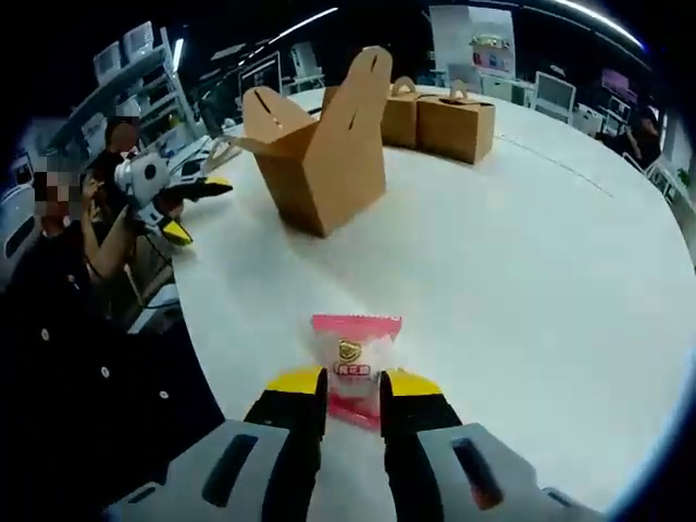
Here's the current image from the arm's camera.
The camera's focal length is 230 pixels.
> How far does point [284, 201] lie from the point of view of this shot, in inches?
approximately 9.2 inches
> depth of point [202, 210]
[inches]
approximately 13.1 inches
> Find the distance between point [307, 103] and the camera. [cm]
approximately 82.8 centimetres
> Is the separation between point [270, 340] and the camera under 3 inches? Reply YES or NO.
NO
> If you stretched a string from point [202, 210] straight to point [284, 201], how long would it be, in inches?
approximately 8.5 inches
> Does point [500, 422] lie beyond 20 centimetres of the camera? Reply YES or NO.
NO
